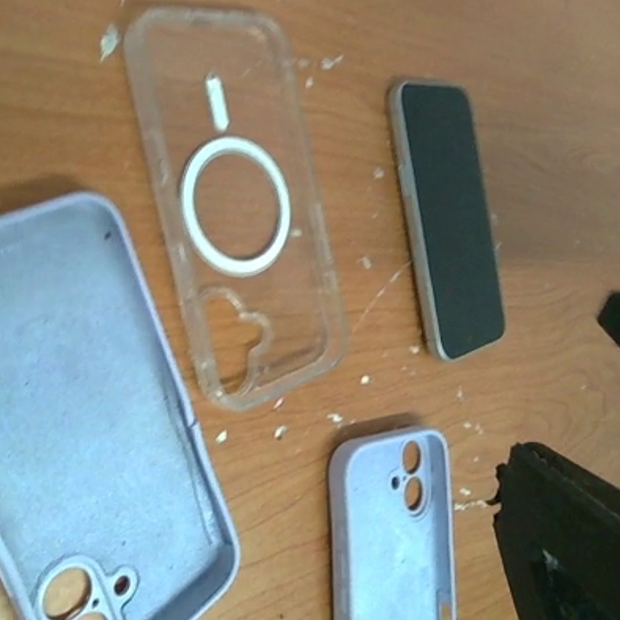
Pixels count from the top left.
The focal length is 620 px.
Q: Which way, right or left, should the case at [210, 70] be pushed, as seen from the camera, to bring it to the middle of the picture?
A. left
B. right
A: B
Q: Would someone who claims the case at [210, 70] lies left of the image centre be mistaken?
A. yes
B. no
A: B
